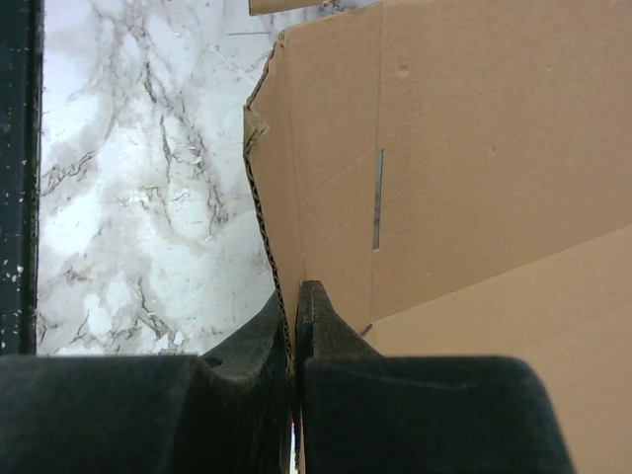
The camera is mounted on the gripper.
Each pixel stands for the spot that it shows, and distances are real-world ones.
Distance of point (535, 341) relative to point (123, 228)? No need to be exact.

The actual distance between point (123, 228) and point (535, 341) is close to 28 cm.

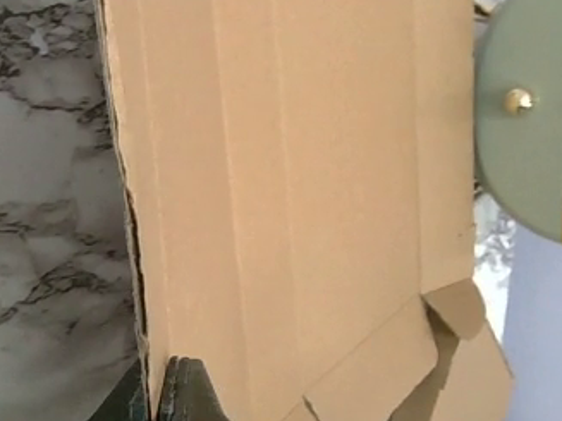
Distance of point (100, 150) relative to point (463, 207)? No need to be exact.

The actual distance between point (463, 207) and point (100, 150) is close to 38 cm.

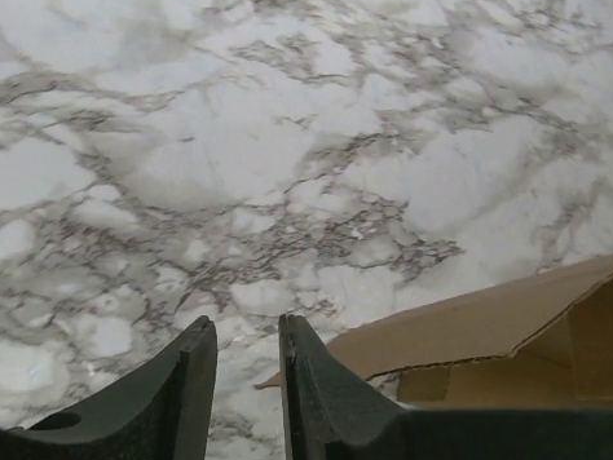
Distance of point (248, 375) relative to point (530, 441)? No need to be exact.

The actual distance between point (530, 441) and point (248, 375) is close to 26 cm.

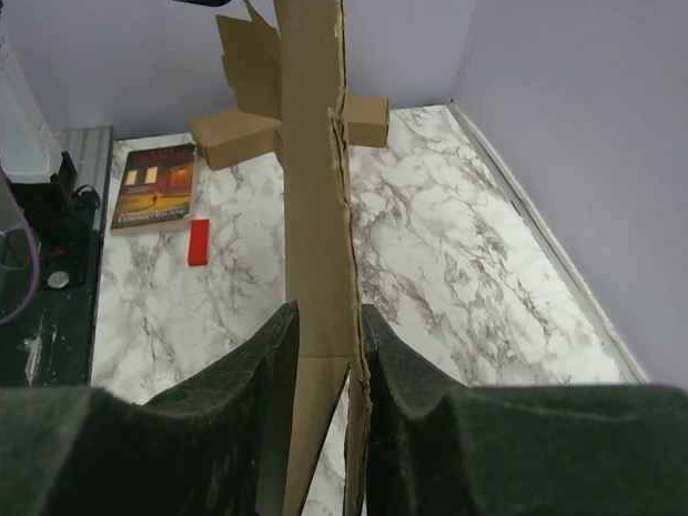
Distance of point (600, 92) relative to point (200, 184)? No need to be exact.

The actual distance between point (200, 184) and point (600, 92) is close to 66 cm.

